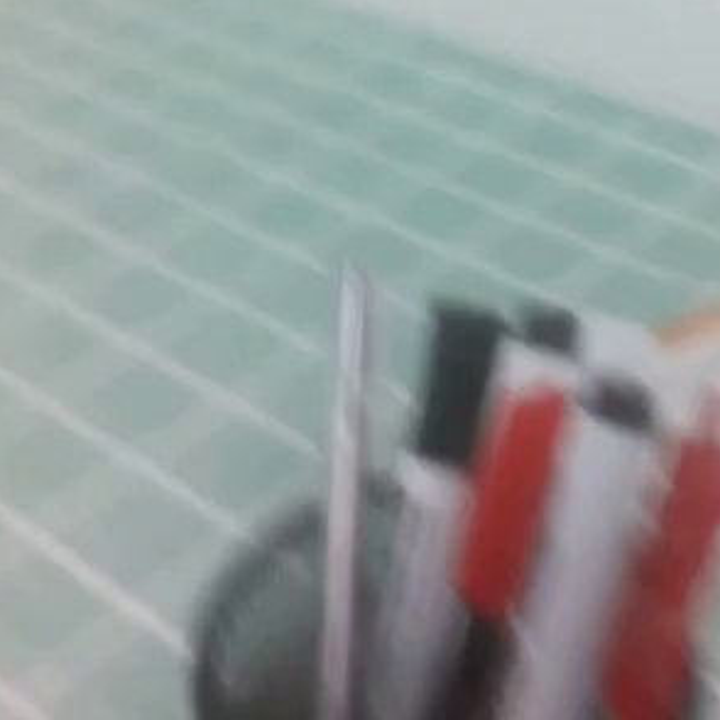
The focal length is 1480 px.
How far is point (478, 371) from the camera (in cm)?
28.0
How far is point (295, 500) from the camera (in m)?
0.437
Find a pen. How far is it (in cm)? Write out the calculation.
Pixel: (606, 464)
Endpoints: (550, 545), (629, 564)
Apparent span = sqrt((629 - 550)**2 + (564 - 545)**2) = 81 px
Actual span ~ 1.4 cm
Distance from the camera = focal length * actual span / apparent span = 1480 * 1.4 / 81 = 25.6 cm
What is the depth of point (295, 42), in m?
0.738
